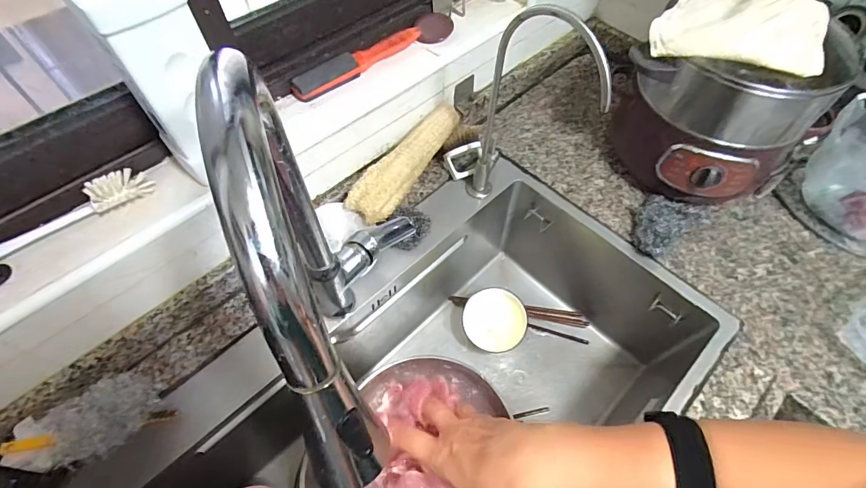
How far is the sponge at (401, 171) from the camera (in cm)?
64.1
